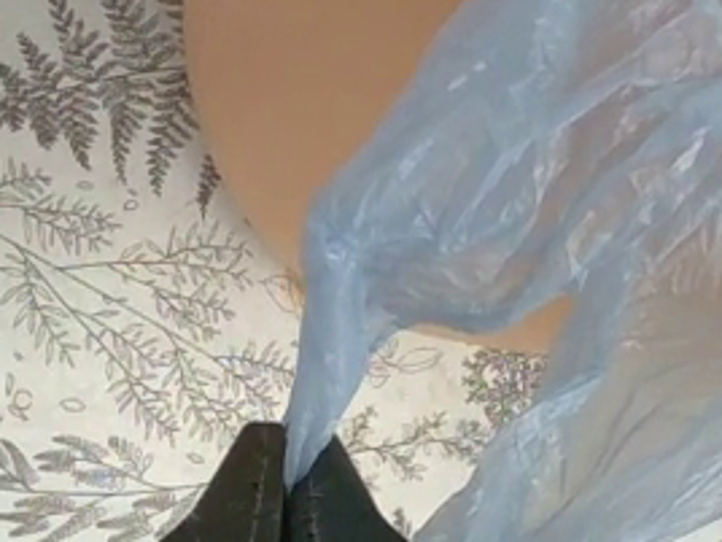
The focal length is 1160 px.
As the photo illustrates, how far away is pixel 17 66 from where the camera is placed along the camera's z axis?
365 mm

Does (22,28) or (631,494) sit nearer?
(631,494)

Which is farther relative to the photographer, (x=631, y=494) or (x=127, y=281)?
(x=127, y=281)

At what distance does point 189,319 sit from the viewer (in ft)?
1.290

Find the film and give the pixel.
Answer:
(674, 138)

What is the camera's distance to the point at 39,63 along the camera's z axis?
0.369 metres

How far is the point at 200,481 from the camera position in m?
0.393

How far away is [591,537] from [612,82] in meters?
0.056

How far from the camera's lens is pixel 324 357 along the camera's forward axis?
0.433ft

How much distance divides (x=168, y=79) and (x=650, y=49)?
0.272 m

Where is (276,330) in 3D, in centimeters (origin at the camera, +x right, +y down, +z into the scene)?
(-3.1, 2.1, 41.0)

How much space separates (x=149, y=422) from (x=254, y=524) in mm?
288

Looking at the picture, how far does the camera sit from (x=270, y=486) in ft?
0.380

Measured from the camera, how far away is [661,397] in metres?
0.151

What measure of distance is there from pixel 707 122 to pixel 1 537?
0.931 ft

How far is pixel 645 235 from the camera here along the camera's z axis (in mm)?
148

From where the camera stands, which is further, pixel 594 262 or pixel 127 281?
pixel 127 281

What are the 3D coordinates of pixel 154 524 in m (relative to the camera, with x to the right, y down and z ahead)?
(-0.069, 0.085, 0.384)
